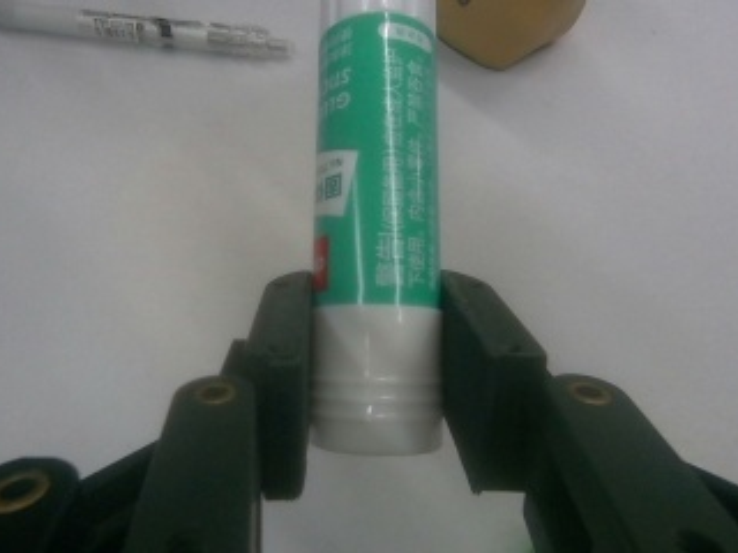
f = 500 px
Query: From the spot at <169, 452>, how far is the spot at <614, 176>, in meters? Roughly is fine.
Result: 0.21 meters
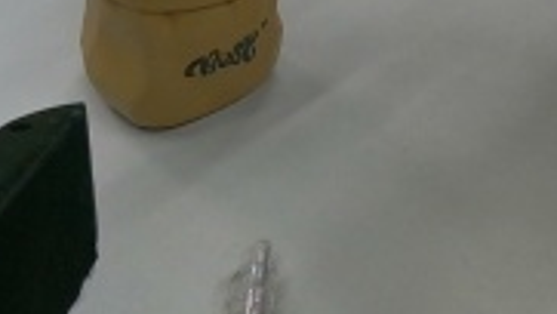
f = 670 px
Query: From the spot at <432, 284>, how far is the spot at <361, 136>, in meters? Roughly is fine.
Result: 0.07 meters
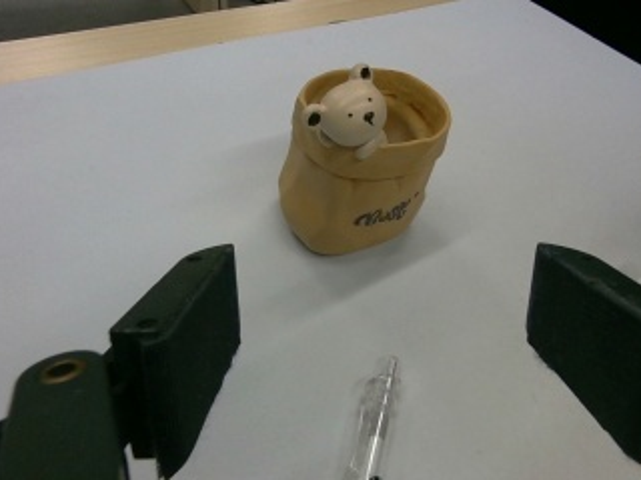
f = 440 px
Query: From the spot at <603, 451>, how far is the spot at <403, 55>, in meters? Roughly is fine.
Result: 0.35 meters
